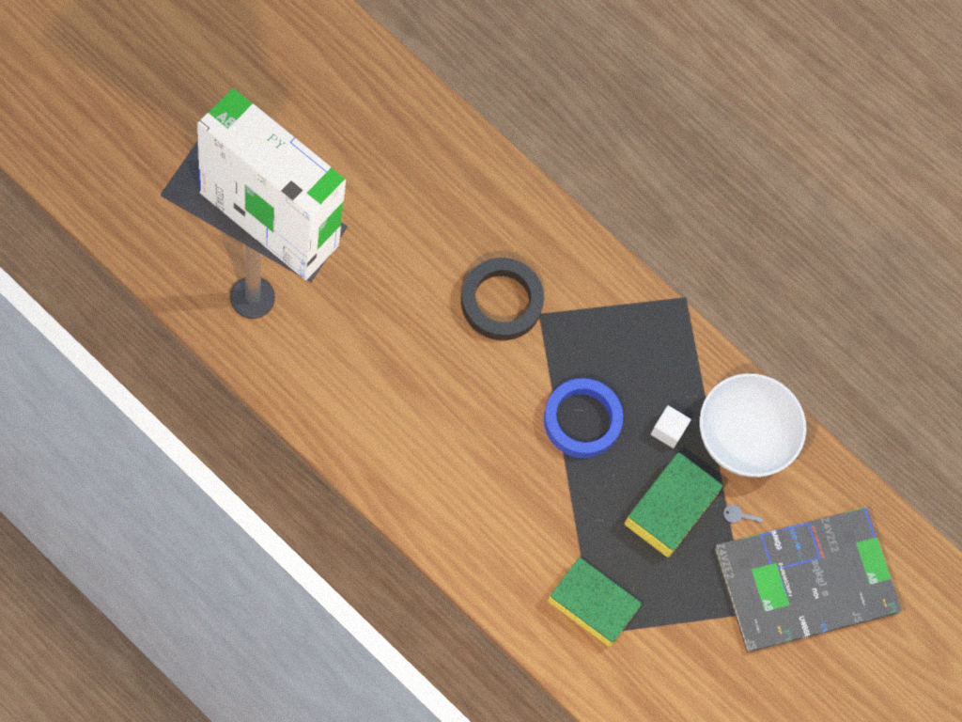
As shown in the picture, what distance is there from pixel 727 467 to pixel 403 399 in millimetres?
441

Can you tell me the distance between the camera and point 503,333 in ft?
10.554

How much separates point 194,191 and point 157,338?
1.152 meters

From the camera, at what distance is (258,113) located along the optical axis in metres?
2.757

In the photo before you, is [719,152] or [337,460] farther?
[719,152]

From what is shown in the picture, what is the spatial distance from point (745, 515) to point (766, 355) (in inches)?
39.56

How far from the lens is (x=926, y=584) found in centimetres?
318.2

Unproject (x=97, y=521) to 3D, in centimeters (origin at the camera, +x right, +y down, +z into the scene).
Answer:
(-52.6, 21.9, 327.4)

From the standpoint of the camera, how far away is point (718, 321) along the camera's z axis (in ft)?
13.680

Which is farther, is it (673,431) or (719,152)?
(719,152)

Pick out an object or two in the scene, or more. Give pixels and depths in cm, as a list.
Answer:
- book (807,579): 315.4 cm
- box (270,183): 273.4 cm

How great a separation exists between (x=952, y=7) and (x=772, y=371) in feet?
2.664

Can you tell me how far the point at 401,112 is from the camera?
10.949 feet

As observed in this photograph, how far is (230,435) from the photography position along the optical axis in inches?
158.11

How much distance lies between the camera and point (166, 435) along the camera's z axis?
2.607 m

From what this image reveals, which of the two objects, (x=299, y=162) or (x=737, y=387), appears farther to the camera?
(x=737, y=387)

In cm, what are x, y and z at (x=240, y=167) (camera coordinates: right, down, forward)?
(-27.7, -22.3, 276.1)

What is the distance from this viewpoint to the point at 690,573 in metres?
3.154
